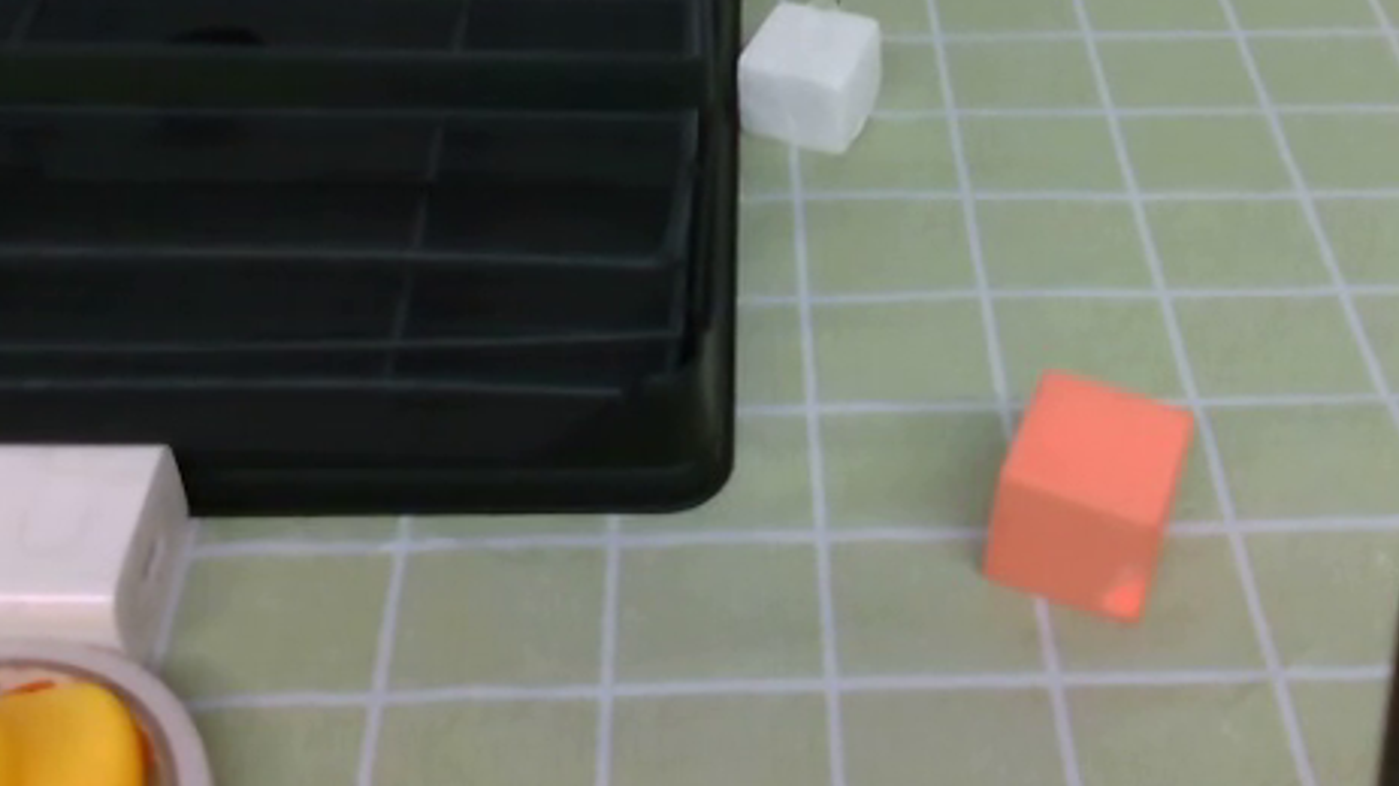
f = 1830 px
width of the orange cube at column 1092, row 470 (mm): 35
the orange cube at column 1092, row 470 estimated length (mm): 50
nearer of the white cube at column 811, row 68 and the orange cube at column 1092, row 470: orange cube
